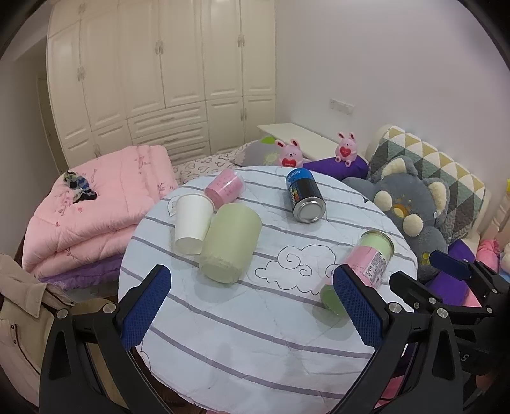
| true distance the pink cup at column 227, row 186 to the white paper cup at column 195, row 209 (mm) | 98 |
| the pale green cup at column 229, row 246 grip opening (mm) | 71 |
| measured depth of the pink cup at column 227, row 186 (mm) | 388 |
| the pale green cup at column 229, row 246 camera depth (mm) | 255 |
